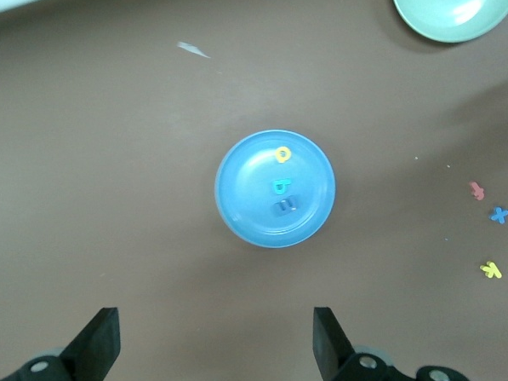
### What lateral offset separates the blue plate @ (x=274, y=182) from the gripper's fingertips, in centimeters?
Right by 7.1 cm.

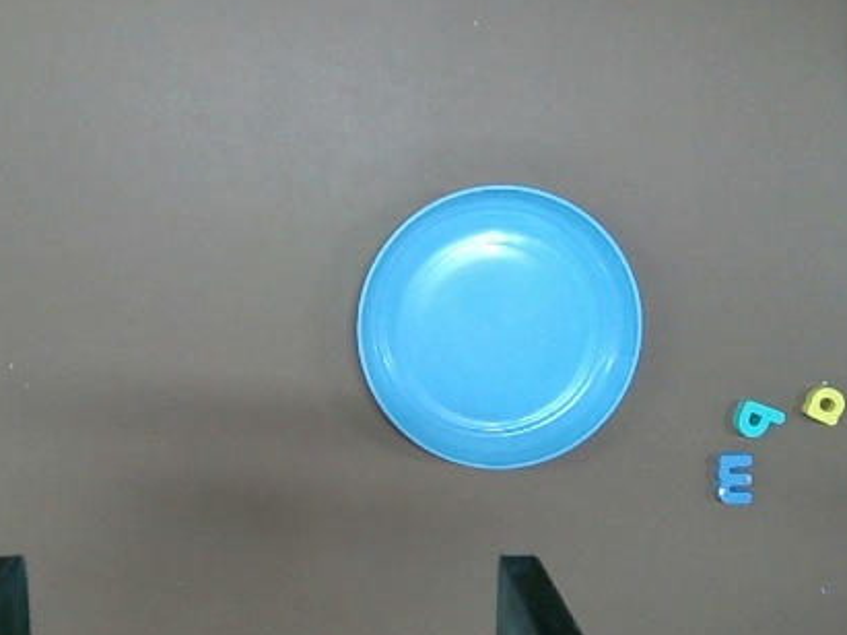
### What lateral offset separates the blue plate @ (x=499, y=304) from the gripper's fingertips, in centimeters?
Right by 14.0 cm.

